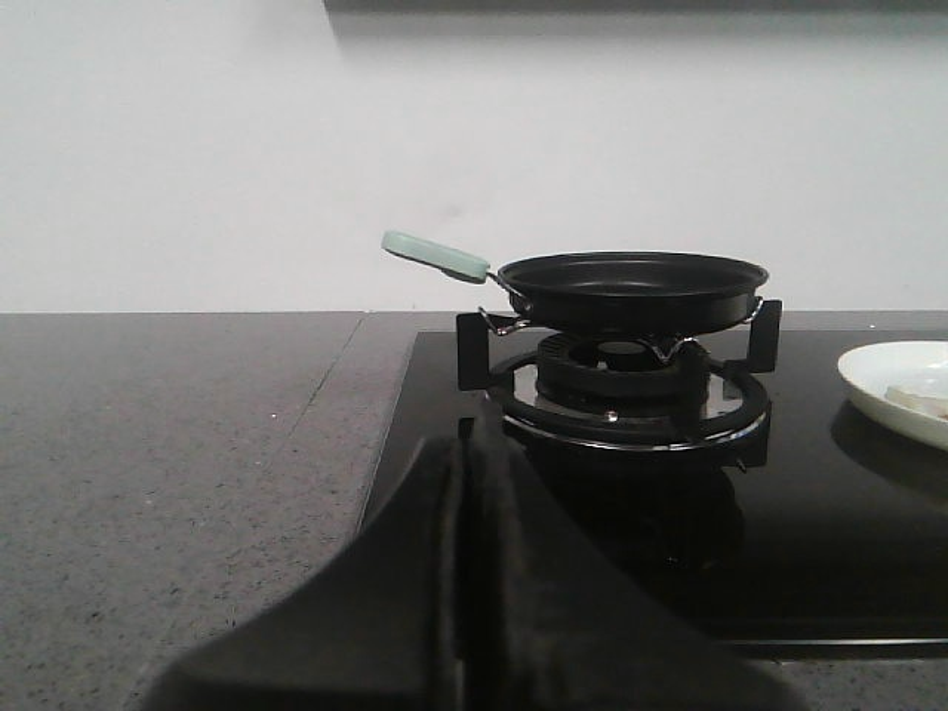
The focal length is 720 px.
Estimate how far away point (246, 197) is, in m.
0.716
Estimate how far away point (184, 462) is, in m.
0.404
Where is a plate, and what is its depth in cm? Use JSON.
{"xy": [913, 366], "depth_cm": 50.0}
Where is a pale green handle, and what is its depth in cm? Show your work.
Pixel: (455, 262)
Endpoints: (382, 239), (486, 274)
Span in the image = sqrt((486 - 382)**2 + (274 - 239)**2) = 110 px
Physical span ~ 6.0 cm
Depth = focal length * physical span / span in the image = 720 * 6.0 / 110 = 39.3 cm
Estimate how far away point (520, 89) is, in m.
0.688
